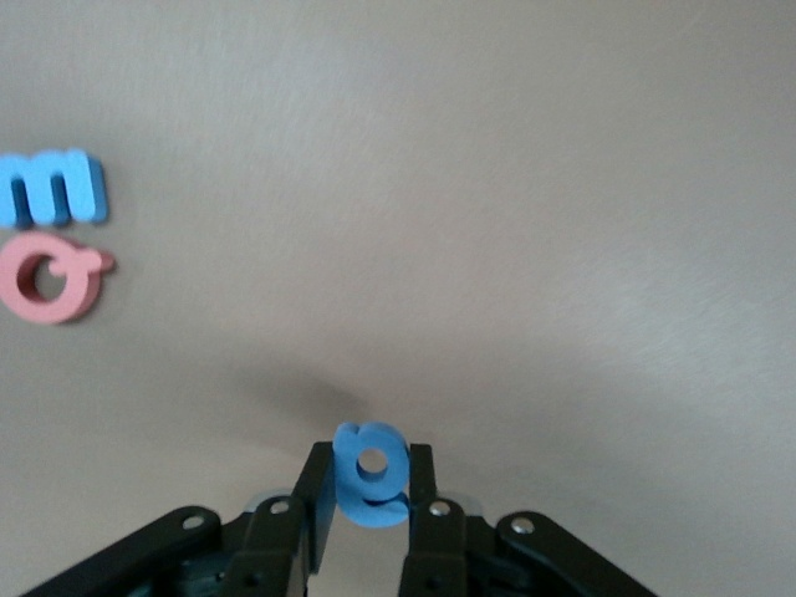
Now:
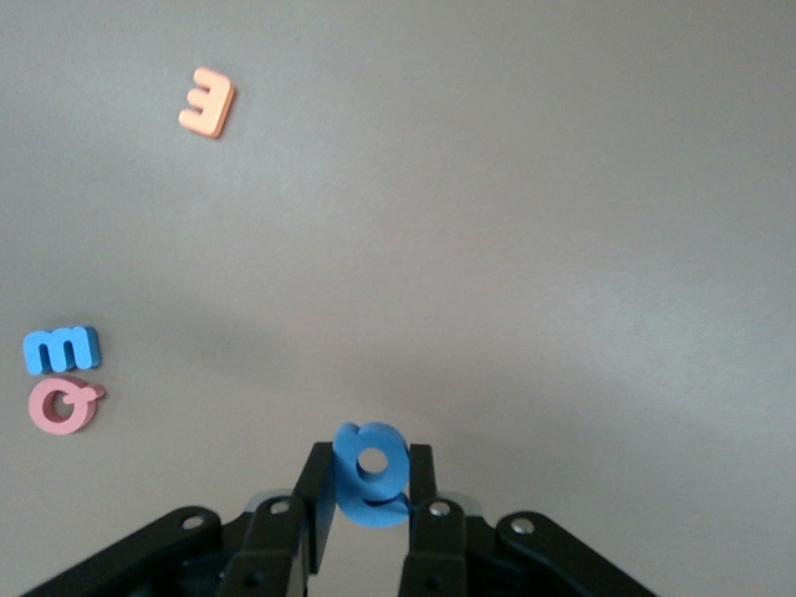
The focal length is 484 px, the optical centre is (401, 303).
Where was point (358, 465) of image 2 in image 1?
moved
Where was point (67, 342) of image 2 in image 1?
[57, 177]
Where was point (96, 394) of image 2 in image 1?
[102, 263]
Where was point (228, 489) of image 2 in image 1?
[296, 418]
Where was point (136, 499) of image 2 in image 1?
[157, 429]
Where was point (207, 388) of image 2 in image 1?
[271, 263]
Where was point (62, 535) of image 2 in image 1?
[46, 479]
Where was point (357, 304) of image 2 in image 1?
[507, 141]
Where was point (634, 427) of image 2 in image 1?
out of view
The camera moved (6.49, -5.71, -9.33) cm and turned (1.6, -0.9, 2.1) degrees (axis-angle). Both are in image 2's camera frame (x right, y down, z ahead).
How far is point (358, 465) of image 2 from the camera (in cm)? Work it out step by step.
Match in image 1: it moved, so can't triangulate
Depth by eye ~ 15.1 cm
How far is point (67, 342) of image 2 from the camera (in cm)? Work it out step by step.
Match in image 1: (57, 177)
Lens distortion: small
With the camera's turn undone = (57, 177) rotated by (-1.6, 0.9, -2.1) degrees = (66, 205)
Disparity in y = 205 - 342 = -137 px
Pixels from centre = 205 - 303 = -98 px
Depth = (focal length * move down - pixels from centre * move ahead) / disparity = (484 * (-5.71) - (-98) * (-9.33)) / (-137) = (-2763.64 - 914.34) / (-137) = -3677.98 / (-137) = 26.8 cm
